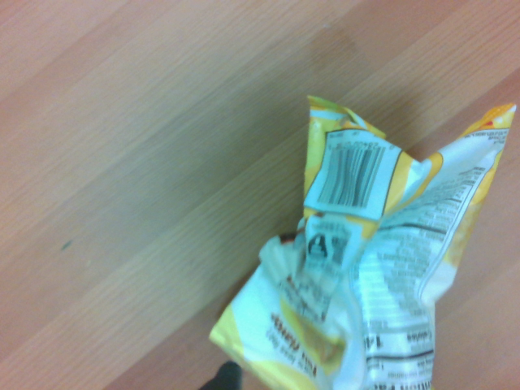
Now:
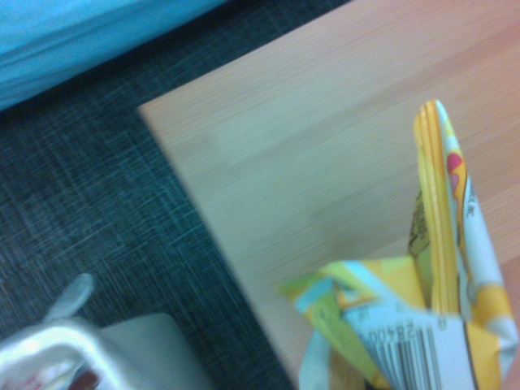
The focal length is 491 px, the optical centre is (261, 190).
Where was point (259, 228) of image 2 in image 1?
out of view
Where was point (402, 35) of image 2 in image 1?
out of view
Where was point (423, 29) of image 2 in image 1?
out of view
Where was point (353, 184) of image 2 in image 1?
out of view
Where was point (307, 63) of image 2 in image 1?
out of view
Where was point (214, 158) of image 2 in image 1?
out of view
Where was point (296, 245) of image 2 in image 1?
out of view
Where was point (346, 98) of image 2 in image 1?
out of view
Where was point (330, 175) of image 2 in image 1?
out of view
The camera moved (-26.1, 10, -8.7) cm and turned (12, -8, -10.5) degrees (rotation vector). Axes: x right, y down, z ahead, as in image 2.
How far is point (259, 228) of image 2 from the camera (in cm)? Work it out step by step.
In image 1: out of view, so can't triangulate
Depth ≈ 31.2 cm
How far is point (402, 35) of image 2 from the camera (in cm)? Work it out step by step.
In image 1: out of view, so can't triangulate
Depth ≈ 32.0 cm
